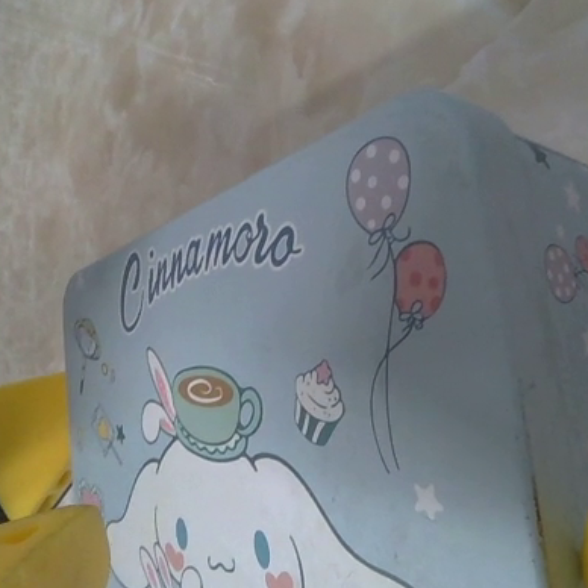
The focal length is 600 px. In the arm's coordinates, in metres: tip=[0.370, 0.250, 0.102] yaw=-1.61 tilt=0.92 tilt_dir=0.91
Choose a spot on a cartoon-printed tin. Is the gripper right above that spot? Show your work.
Cartoon-printed tin: pixel (369, 375)
Going straight down, the gripper lands at: (403, 515)
Offset right in the image ≈ -0.007 m
Offset up in the image ≈ 0.024 m
Image right, in the arm's axes = (cos(yaw), sin(yaw)) = (cos(-1.61), sin(-1.61)) = (-0.039, -0.999)
Image up, in the arm's axes = (-sin(yaw), cos(yaw)) = (0.999, -0.039)
Move = offset right × image right + offset up × image up = -0.007 × (-0.039, -0.999) + 0.024 × (0.999, -0.039) = (0.024, 0.006) m
Goal = tip + move = (0.370, 0.250) + (0.024, 0.006) = (0.394, 0.256) m
Length of the move = √(0.024² + 0.006²) = 0.025 m
Lined up (within 0.02 m)? 0.025 ≥ 0.02, so no
